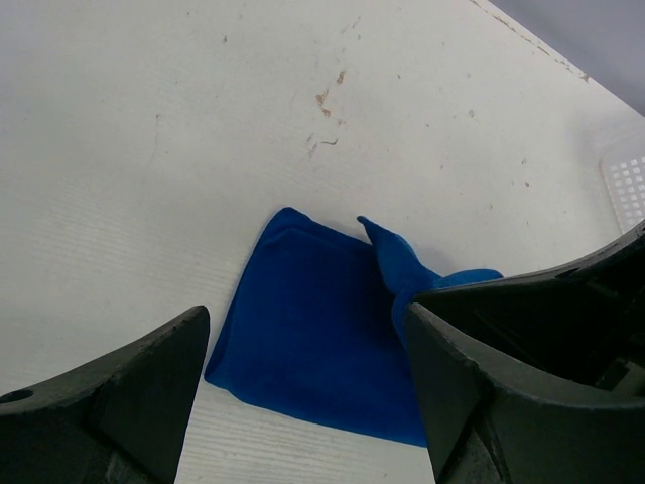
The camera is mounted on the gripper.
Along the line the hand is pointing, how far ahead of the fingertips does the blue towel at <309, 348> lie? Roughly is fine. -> Still 7 centimeters.
